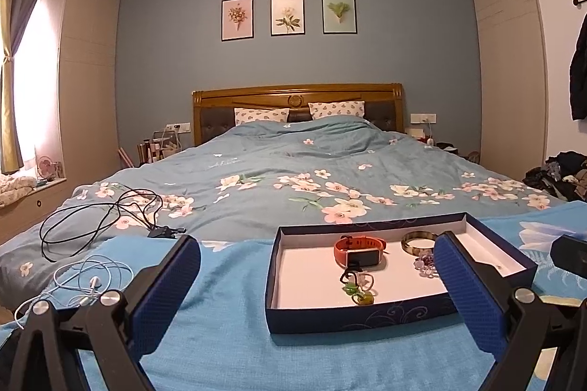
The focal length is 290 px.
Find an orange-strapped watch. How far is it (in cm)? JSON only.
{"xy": [353, 252], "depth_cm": 34.1}
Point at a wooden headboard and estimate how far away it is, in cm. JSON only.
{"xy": [212, 108], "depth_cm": 235.6}
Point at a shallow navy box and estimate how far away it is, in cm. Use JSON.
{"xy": [306, 299], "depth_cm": 28.6}
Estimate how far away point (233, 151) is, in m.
1.62
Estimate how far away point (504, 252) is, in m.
0.31
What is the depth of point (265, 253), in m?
0.39
